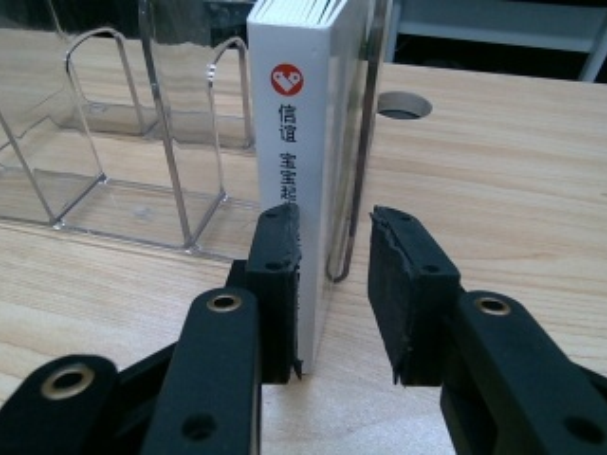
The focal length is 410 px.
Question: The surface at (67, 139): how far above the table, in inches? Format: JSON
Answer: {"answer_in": 1.6}

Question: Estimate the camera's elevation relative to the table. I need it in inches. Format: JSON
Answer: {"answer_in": 6.3}

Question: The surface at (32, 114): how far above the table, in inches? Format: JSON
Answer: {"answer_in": 2.5}

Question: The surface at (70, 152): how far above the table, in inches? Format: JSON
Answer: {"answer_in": 1.4}

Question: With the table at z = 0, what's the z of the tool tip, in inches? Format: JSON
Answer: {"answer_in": 3.0}

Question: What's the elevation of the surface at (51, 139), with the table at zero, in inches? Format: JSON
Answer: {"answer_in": 1.9}

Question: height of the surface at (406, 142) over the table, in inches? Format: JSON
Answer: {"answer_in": 0.0}

